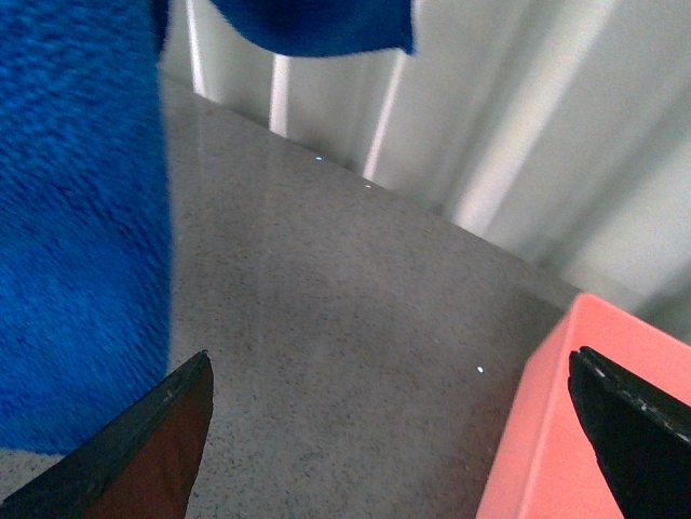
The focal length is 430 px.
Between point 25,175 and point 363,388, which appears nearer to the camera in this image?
point 25,175

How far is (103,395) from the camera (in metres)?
0.11

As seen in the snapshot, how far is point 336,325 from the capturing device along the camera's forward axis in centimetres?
43.5

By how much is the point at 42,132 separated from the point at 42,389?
0.07 metres

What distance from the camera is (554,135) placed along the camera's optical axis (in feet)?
1.47

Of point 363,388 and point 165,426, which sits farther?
point 363,388

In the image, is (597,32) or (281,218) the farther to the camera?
(281,218)

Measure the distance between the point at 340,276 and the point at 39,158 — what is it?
1.318 feet

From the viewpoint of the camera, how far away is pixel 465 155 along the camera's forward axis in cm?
53.4

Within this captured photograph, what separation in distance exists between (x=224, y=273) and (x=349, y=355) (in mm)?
158

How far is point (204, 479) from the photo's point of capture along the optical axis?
32.0 centimetres

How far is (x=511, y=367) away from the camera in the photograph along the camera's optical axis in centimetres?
43.9

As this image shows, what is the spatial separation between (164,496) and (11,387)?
0.192 feet

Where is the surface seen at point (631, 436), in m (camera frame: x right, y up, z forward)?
(0.053, -0.032, 0.079)

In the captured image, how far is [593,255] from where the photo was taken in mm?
511

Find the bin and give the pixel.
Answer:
(571, 433)

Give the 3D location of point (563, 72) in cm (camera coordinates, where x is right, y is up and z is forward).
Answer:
(21.0, 18.6, 41.3)

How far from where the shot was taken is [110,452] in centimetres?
6.8
